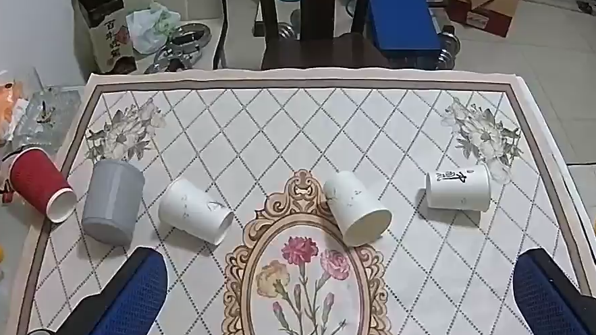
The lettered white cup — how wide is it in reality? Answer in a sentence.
The estimated width of the lettered white cup is 6.2 cm.

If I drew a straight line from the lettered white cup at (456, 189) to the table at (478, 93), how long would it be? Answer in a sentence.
The straight-line distance between the lettered white cup and the table is 29.3 cm.

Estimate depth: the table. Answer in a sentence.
By my estimate, the table is 79.5 cm from the camera.

